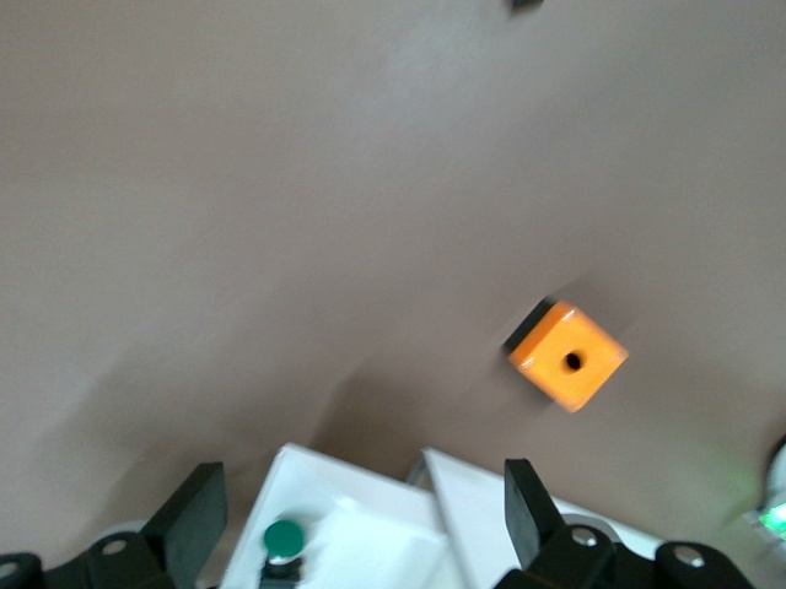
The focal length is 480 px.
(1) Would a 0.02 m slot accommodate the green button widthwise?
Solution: no
